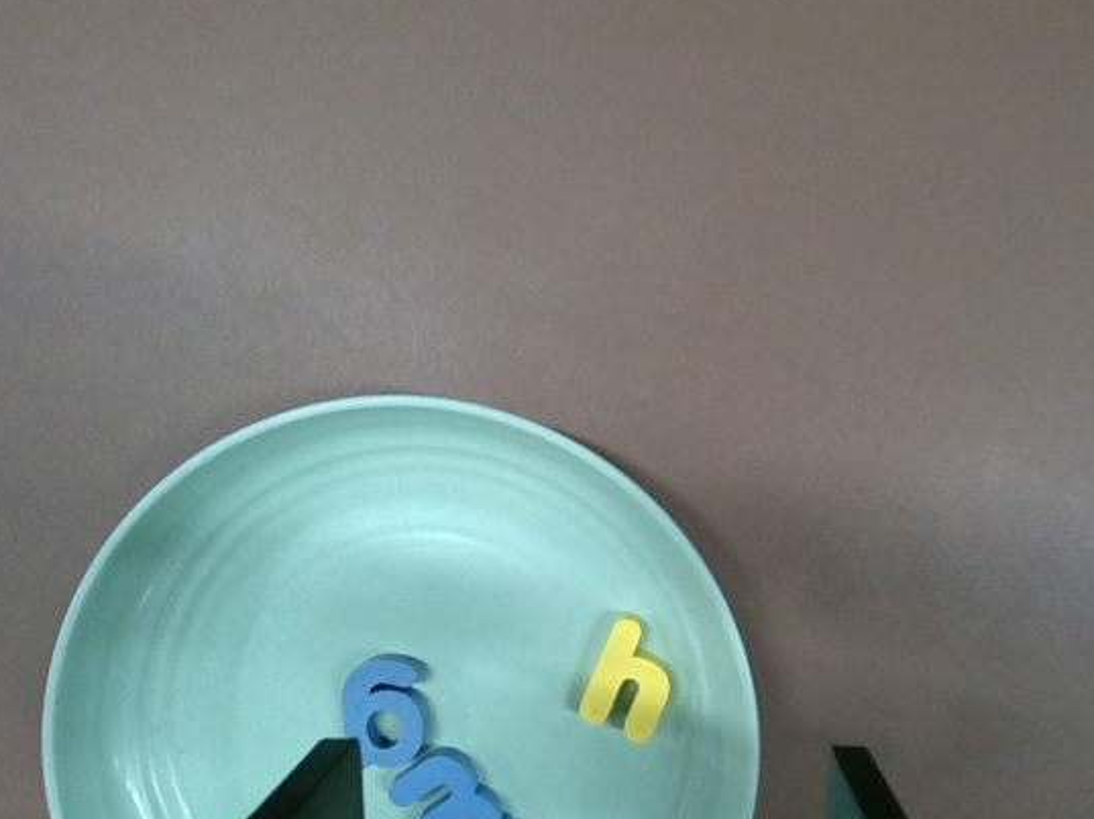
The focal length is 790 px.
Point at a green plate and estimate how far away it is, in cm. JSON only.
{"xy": [255, 579], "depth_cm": 23.6}
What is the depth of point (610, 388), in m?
0.24
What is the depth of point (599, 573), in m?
0.24
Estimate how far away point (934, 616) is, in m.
0.25
